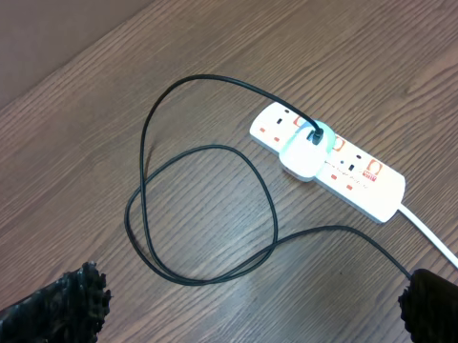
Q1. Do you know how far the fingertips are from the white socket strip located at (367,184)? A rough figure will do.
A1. about 31 cm

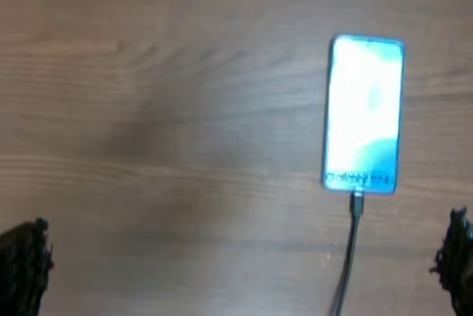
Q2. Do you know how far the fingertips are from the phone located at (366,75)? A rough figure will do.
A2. about 34 cm

